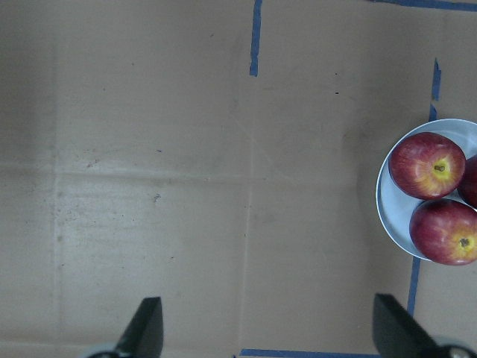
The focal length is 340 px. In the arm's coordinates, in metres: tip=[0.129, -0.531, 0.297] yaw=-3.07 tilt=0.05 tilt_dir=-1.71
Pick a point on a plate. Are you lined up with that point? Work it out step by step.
Plate: at (396, 206)
Where the gripper would land: (247, 214)
Error right in the picture ≈ 0.198 m
Error up in the picture ≈ 0.007 m
Picture right, in the arm's axes = (cos(yaw), sin(yaw)) = (cos(-3.07), sin(-3.07)) = (-0.997, -0.072)
Picture up, in the arm's axes = (-sin(yaw), cos(yaw)) = (0.072, -0.997)
Move = error right · picture right + error up · picture up = 0.198 · (-0.997, -0.072) + 0.007 · (0.072, -0.997) = (-0.197, -0.021) m
Target = tip + move = (0.129, -0.531) + (-0.197, -0.021) = (-0.068, -0.552) m
Length of the move = √((-0.197)² + (-0.021)²) = 0.198 m
Lined up (within 0.02 m)? 0.198 ≥ 0.02, so no
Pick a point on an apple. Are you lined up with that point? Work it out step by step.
Apple: at (426, 163)
Where the gripper would land: (247, 214)
Error right in the picture ≈ 0.199 m
Error up in the picture ≈ 0.064 m
Picture right, in the arm's axes = (cos(yaw), sin(yaw)) = (cos(-3.07), sin(-3.07)) = (-0.997, -0.072)
Picture up, in the arm's axes = (-sin(yaw), cos(yaw)) = (0.072, -0.997)
Move = error right · picture right + error up · picture up = 0.199 · (-0.997, -0.072) + 0.064 · (0.072, -0.997) = (-0.194, -0.078) m
Target = tip + move = (0.129, -0.531) + (-0.194, -0.078) = (-0.065, -0.609) m
Length of the move = √((-0.194)² + (-0.078)²) = 0.209 m
Lined up (within 0.02 m)? 0.209 ≥ 0.02, so no
